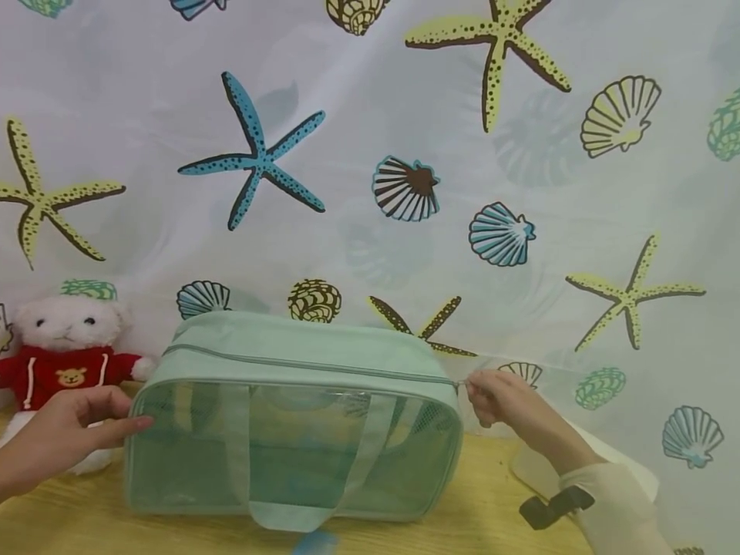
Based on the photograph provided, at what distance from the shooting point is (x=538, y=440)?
448 mm

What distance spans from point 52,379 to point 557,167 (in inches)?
29.70

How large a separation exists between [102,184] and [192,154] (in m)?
0.124

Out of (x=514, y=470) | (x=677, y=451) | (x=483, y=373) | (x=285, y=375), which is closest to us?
(x=285, y=375)

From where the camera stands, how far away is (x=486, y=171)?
20.89 inches

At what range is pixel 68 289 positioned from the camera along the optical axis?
62.3cm

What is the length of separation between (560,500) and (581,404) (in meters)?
0.349

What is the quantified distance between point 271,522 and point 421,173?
19.53 inches

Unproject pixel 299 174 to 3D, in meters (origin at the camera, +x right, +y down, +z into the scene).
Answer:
(-0.091, -0.148, 0.530)

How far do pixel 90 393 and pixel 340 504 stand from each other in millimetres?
297

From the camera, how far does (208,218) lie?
0.574m

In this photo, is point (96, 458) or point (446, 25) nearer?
point (446, 25)

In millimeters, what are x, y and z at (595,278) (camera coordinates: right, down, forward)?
(337, 2, 606)

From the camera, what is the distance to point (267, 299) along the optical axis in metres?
0.634

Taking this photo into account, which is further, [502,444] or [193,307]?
[502,444]

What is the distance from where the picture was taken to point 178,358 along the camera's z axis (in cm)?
43.7

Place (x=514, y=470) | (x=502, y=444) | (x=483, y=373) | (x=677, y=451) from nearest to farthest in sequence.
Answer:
(x=483, y=373)
(x=677, y=451)
(x=514, y=470)
(x=502, y=444)

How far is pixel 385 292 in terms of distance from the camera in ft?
2.036

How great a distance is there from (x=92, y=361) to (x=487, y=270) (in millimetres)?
596

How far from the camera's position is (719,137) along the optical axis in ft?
1.695

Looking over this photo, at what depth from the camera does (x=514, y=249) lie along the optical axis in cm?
58.0

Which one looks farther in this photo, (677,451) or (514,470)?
(514,470)

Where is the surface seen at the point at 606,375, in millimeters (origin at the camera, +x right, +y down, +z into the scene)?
(397, 182, 684)
